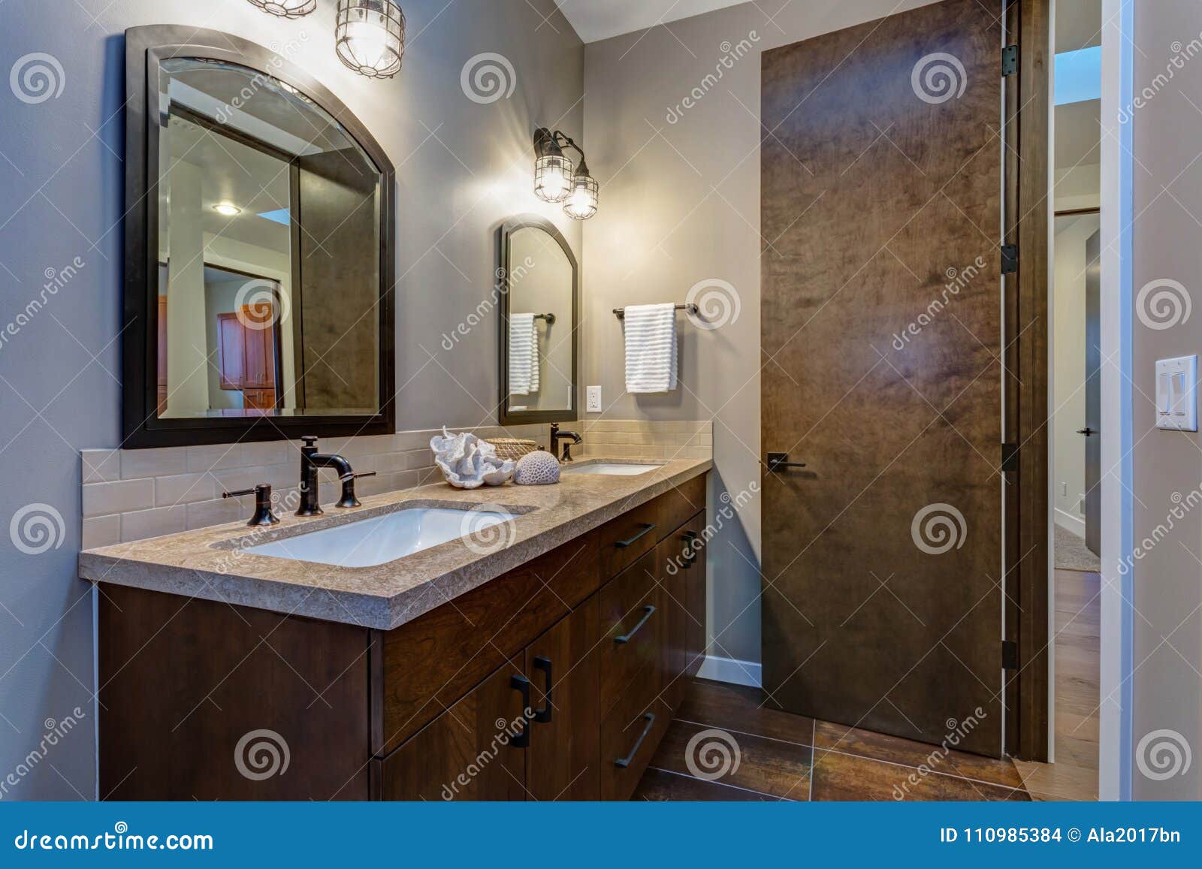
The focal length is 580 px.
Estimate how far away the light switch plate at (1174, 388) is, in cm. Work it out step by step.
Edge pixels: (1176, 357), (1176, 431)
Real size ≈ 10.9 cm
Size in pixels = 431 - 357 = 74 px
Distance from the camera = focal length · real size / size in pixels = 580 · 10.9 / 74 = 85.4 cm
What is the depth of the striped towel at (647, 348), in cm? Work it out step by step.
Edge pixels: (649, 304), (652, 394)
Real size ≈ 38.5 cm
Size in pixels = √((652 - 649)² + (394 - 304)²) = 90 px
Distance from the camera = focal length · real size / size in pixels = 580 · 38.5 / 90 = 248.1 cm
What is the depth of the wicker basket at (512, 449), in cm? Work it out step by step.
Edge pixels: (488, 442), (540, 446)
Real size ≈ 16.9 cm
Size in pixels = √((540 - 488)² + (446 - 442)²) = 52 px
Distance from the camera = focal length · real size / size in pixels = 580 · 16.9 / 52 = 188.5 cm
